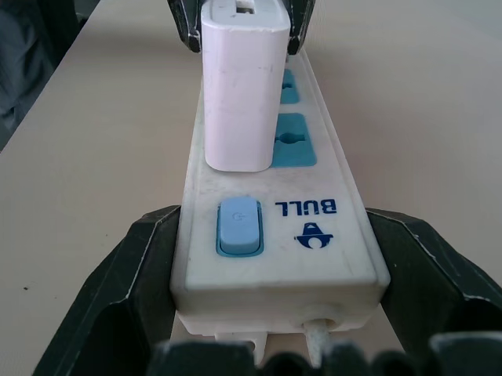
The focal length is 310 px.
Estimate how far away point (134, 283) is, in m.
0.061
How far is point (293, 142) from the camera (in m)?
0.111
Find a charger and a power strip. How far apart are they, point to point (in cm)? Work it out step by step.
Charger: pixel (237, 87), depth ≈ 8.2 cm
Power strip: pixel (271, 236), depth ≈ 8.4 cm
Offset in the image plane ≈ 4.1 cm
Depth offset = 8.4 - 8.2 = 0.2 cm
Distance = √(offset in the image plane² + depth offset²) = √(4.1² + 0.2²) = 4.1 cm
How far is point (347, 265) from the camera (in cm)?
7.8
